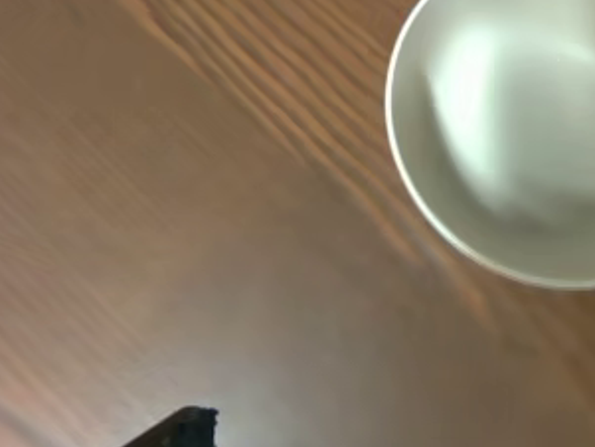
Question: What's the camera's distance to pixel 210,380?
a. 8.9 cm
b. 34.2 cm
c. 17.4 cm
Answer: b

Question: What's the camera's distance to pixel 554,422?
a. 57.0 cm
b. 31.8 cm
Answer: b

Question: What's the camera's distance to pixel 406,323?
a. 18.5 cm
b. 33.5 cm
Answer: b

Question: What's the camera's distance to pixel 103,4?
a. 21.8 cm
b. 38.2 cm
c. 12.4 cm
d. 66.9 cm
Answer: b

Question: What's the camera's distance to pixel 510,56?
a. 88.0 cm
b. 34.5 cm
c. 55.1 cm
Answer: b

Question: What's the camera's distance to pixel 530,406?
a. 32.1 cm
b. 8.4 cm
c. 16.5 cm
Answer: a

